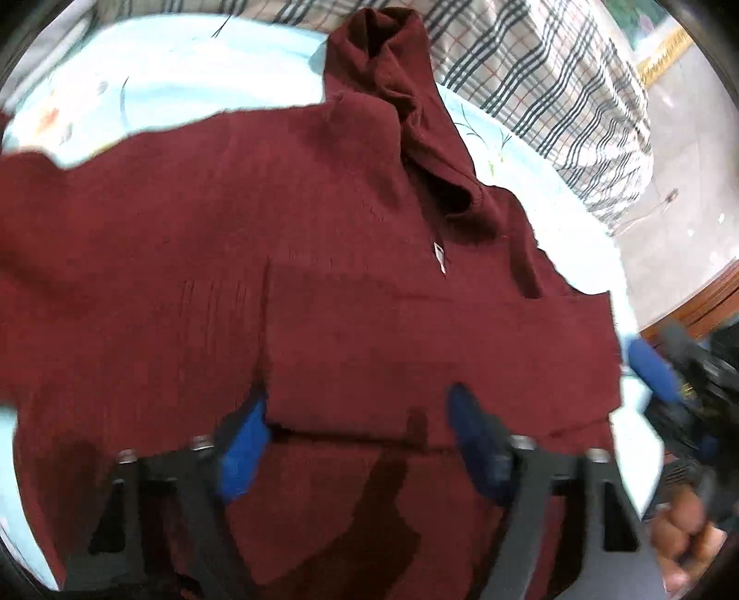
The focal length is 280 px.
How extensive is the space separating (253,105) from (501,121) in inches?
14.42

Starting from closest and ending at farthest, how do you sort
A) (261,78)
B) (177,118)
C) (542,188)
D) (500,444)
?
(500,444) → (177,118) → (261,78) → (542,188)

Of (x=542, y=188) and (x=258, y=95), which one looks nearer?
(x=258, y=95)

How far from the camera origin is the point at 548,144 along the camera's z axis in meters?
0.38

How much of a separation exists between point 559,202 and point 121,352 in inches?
24.79

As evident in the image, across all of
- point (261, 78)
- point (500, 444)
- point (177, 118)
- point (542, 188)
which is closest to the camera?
point (500, 444)

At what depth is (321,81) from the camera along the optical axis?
23.8 centimetres

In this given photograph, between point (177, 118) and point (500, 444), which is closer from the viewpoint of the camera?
point (500, 444)

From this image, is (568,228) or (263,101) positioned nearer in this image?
(263,101)

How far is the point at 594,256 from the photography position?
431 mm

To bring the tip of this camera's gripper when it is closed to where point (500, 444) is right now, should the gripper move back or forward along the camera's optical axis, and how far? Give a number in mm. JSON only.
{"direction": "back", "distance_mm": 65}

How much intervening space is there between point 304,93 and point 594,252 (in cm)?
59.0

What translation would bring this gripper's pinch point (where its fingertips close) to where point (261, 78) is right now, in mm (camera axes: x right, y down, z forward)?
(-108, -278, 80)

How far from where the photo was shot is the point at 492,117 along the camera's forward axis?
0.34 m

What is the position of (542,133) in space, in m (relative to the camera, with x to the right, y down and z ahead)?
(0.322, -0.317, 0.362)

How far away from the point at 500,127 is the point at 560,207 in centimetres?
19.5

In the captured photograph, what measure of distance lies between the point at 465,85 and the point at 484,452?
42.9 centimetres

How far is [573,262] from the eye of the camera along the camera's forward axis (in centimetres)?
38.0

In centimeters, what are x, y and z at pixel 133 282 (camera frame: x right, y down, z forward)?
(-11.7, -1.4, 11.0)

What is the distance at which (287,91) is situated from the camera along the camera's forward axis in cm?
22.1

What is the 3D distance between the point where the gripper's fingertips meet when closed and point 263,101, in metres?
0.27

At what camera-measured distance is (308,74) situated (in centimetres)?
23.4

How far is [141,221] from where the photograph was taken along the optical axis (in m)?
0.12

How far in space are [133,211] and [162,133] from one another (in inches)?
3.27

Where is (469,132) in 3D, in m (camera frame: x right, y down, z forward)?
(0.155, -0.260, 0.338)

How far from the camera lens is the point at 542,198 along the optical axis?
388 millimetres

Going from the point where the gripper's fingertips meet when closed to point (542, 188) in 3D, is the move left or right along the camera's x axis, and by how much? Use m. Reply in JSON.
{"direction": "right", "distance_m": 0.316}
